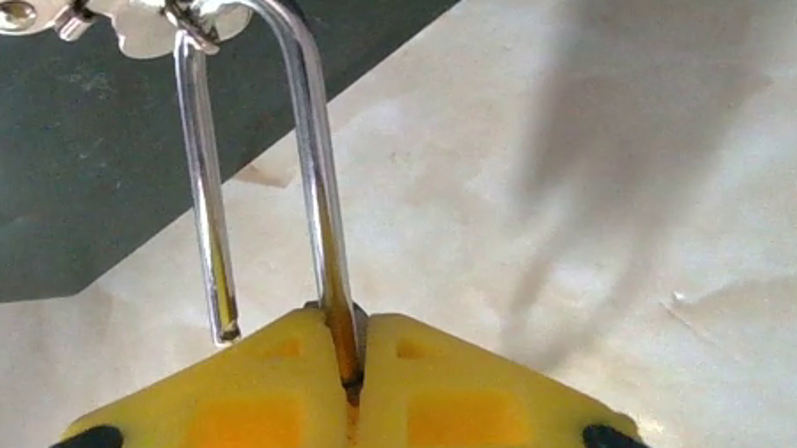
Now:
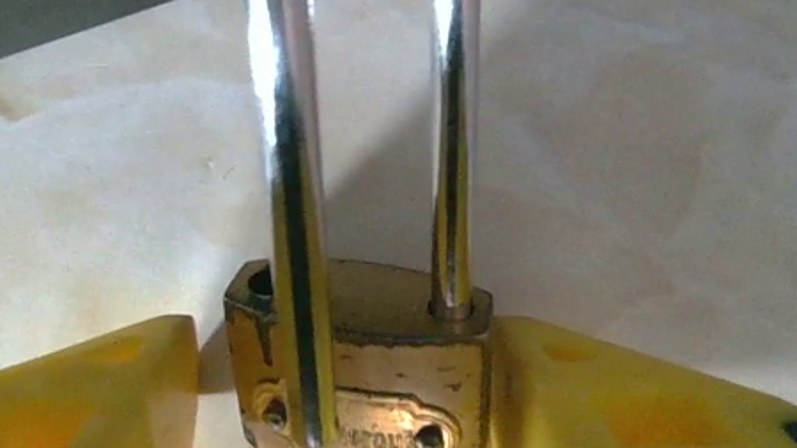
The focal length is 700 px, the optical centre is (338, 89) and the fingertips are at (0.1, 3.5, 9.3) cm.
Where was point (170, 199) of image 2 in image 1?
[383, 191]
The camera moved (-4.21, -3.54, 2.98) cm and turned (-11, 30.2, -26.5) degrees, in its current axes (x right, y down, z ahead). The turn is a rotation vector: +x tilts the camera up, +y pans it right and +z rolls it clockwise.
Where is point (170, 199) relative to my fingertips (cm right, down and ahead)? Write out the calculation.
In image 1: (383, 191)
Lens distortion: small
With the camera's turn undone = (383, 191) rotated by (11, -30.2, 26.5) degrees = (-22, -21)
Shift in y = -21 - 199 = -220 px
Pixels from centre = -21 - 89 = -110 px
Depth = (focal length * move down - pixels from centre * move ahead) / shift = (700 * (-3.54) - (-110) * 2.98) / (-220) = (-2478 - (-327.8)) / (-220) = -2150.2 / (-220) = 9.8 cm
Right of the camera = (x - centre x) * depth / focal length = (170 - 338) * 9.8 / 700 = -2.4 cm
Down from the camera = (y - centre y) * depth / focal length = (199 - 89) * 9.8 / 700 = 1.5 cm
From the fingertips = (right, down, depth) - fingertips = (-2.4, 1.5, 9.8) - (0.1, 3.5, 9.3) = (-2.5, -2.0, 0.5) cm
Would the fingertips close on that exact spot? maybe
